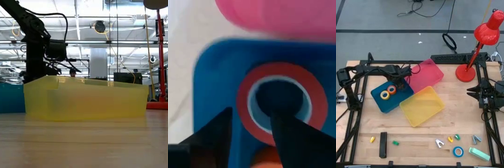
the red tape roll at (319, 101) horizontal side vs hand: right
